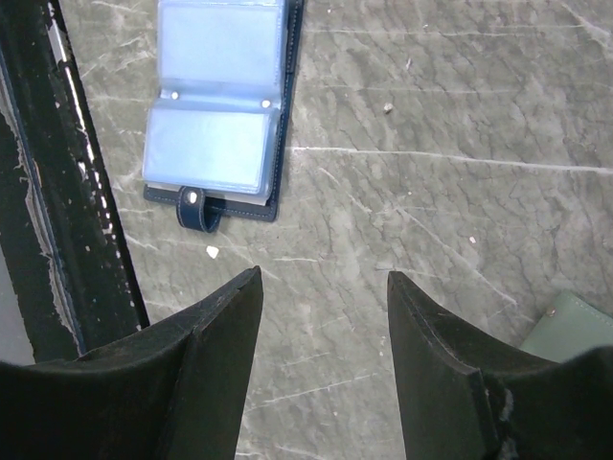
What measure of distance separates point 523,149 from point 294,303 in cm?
17.8

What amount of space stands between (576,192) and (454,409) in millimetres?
222

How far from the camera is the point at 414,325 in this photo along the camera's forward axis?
0.298 feet

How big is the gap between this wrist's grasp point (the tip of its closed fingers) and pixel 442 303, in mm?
140

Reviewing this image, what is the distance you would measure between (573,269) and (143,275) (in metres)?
0.302

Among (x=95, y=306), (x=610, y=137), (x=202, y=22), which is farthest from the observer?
(x=95, y=306)

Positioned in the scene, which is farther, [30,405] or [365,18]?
[365,18]

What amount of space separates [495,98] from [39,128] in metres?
0.352

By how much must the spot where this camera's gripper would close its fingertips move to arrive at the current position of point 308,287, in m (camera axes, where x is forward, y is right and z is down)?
(0.139, -0.004, 0.022)

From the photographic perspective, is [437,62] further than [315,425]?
No

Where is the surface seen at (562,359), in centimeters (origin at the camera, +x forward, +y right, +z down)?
(22.3, 14.5, 7.3)

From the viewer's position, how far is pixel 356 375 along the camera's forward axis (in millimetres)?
282

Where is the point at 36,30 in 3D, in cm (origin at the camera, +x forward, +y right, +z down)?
(34.9, -21.7, -16.1)

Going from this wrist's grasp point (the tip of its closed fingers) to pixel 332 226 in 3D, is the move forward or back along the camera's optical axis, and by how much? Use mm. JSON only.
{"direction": "forward", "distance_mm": 130}

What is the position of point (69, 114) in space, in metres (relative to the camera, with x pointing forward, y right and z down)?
(0.345, -0.189, -0.093)

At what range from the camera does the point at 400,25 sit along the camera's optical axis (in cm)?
25.4

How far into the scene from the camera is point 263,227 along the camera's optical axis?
296 millimetres

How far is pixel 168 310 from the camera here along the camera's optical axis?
0.329 m

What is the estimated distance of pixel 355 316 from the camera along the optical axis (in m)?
0.279

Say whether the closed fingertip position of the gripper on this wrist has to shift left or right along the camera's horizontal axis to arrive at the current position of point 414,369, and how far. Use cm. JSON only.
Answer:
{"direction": "right", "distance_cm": 1.8}

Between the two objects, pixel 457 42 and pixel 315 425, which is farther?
pixel 315 425

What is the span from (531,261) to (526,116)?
86 millimetres

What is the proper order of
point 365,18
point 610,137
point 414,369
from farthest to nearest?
point 365,18 > point 610,137 > point 414,369

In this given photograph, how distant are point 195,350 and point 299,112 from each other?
224 millimetres

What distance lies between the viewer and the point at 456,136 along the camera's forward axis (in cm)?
24.8

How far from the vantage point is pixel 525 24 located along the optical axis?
0.231 meters

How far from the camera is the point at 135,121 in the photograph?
1.068 feet
